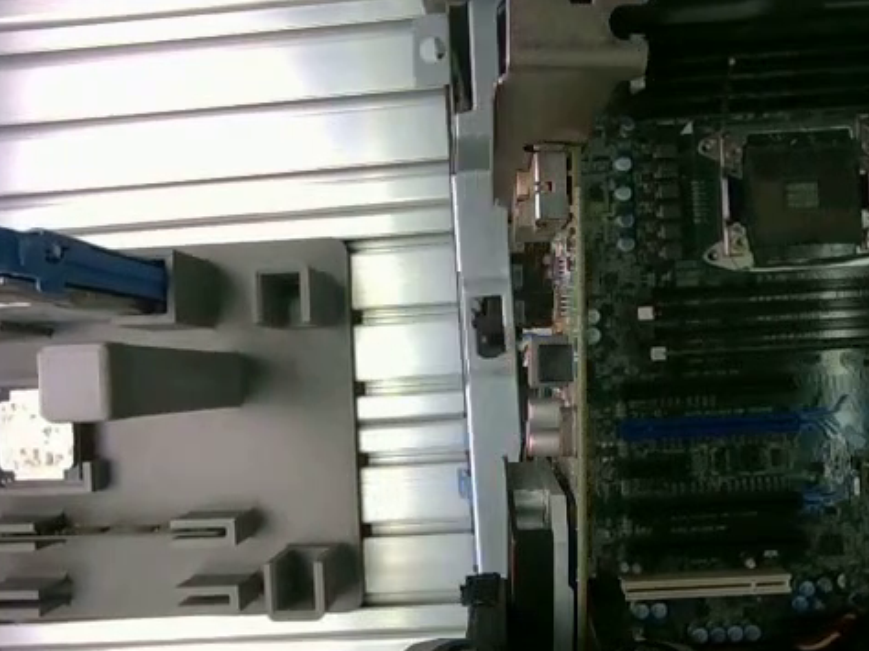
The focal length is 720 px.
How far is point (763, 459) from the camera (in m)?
0.375
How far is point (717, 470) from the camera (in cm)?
37.6
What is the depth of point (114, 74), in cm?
40.6
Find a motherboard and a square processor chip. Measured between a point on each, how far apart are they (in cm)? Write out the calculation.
Motherboard: pixel (835, 301), depth ≈ 37.0 cm
Square processor chip: pixel (803, 198), depth ≈ 36.9 cm
Difference across the image ≈ 5.5 cm
Depth difference = 37.0 - 36.9 = 0.1 cm
Distance = √(difference across the image² + depth difference²) = √(5.5² + 0.1²) = 5.5 cm
